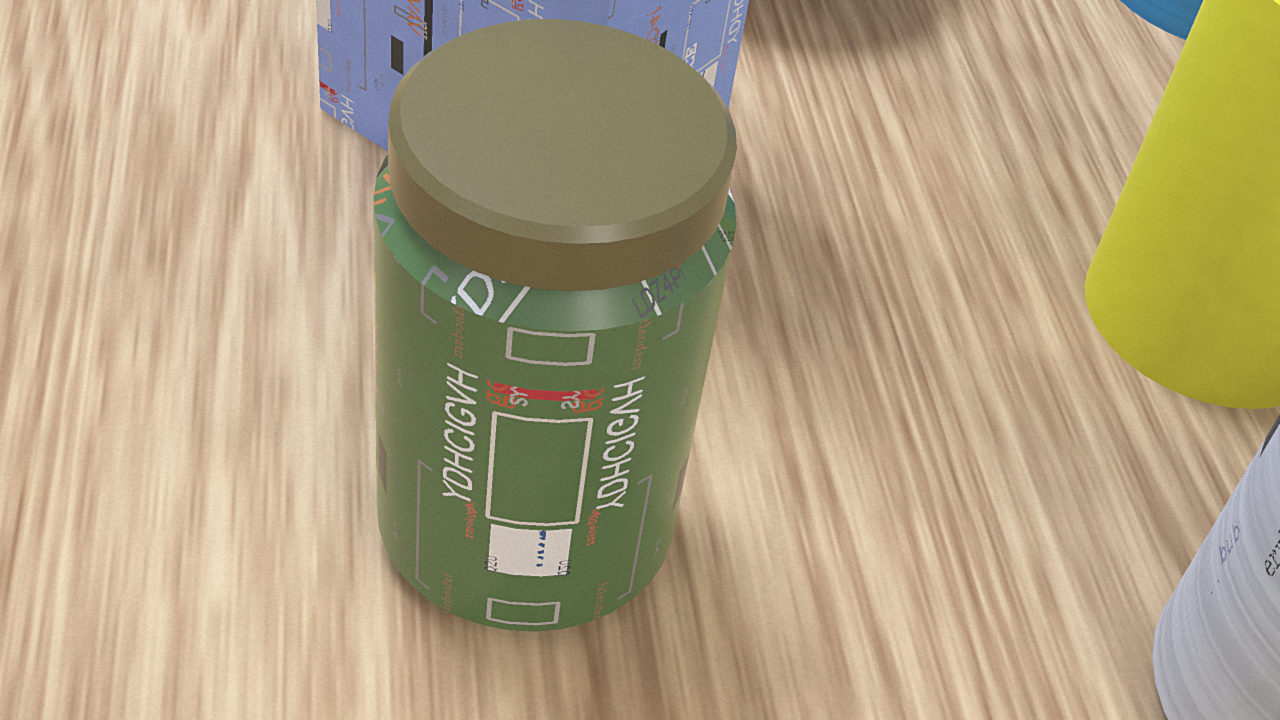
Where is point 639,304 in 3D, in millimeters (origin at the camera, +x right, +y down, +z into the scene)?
(0, -10, 284)

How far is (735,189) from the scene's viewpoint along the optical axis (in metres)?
0.462

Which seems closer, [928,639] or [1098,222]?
[928,639]

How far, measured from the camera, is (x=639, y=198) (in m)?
0.276

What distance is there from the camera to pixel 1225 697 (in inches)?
12.93

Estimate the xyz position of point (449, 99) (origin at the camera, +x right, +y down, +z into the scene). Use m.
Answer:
(-0.034, -0.046, 0.288)

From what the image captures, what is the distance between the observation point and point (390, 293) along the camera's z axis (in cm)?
29.7

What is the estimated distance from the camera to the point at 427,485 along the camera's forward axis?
322 millimetres

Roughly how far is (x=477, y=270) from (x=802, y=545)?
133 millimetres

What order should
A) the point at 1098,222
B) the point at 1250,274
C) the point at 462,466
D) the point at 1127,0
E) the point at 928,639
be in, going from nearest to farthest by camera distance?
1. the point at 462,466
2. the point at 928,639
3. the point at 1250,274
4. the point at 1098,222
5. the point at 1127,0

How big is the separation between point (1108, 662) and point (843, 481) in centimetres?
7.3

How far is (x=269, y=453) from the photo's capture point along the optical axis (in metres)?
0.379

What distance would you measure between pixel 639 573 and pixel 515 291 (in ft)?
0.304

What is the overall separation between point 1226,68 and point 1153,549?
0.113m

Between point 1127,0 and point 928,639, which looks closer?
point 928,639

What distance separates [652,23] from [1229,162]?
139 millimetres

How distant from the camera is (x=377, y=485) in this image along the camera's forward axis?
354 millimetres

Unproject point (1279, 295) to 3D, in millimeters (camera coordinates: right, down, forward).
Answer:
(155, -16, 395)

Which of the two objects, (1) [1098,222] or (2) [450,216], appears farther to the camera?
(1) [1098,222]

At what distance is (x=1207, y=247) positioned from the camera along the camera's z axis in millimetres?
396

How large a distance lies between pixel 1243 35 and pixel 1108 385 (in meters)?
0.100

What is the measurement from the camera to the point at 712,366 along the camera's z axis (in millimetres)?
414

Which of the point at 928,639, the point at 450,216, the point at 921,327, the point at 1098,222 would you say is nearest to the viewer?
the point at 450,216
